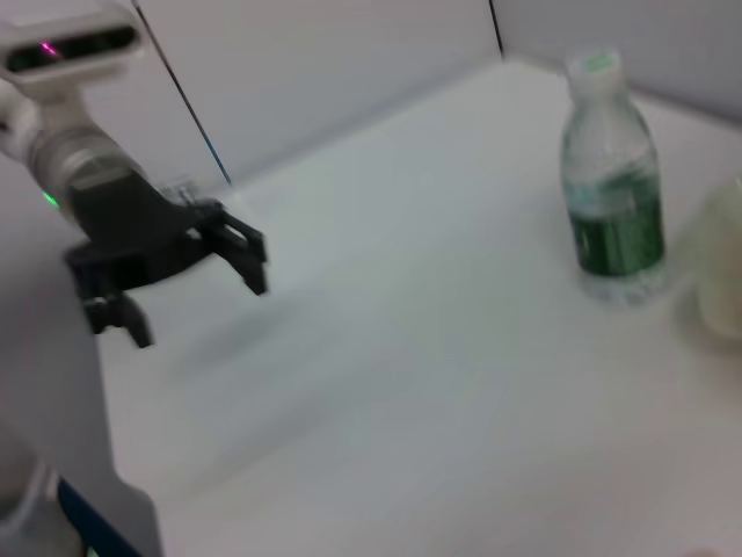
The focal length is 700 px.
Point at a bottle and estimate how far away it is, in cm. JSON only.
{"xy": [609, 156], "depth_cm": 43.0}
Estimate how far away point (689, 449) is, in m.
0.400
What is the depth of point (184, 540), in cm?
46.8
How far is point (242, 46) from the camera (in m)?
0.803
